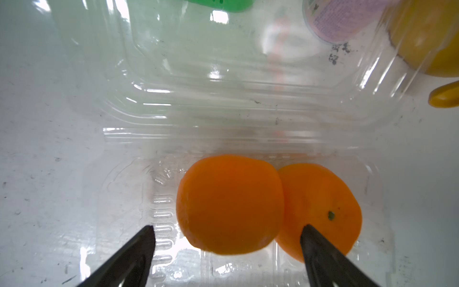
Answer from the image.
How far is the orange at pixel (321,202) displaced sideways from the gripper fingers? I'd say 6.8 cm right.
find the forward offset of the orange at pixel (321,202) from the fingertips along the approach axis 2.5 cm or so.
